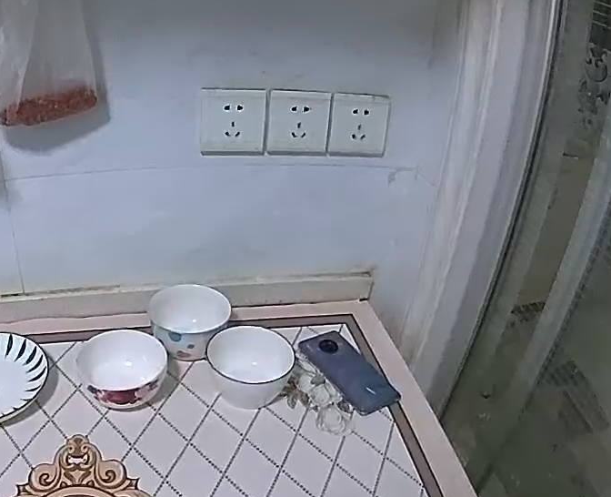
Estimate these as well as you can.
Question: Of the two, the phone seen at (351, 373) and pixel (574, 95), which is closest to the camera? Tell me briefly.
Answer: I'd say pixel (574, 95).

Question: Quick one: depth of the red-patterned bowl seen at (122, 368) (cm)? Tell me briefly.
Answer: Estimated at 71.1cm.

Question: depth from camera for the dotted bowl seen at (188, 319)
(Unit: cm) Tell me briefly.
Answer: The camera is 78.7cm from the dotted bowl seen at (188, 319).

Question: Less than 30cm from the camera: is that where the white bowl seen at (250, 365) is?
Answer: no

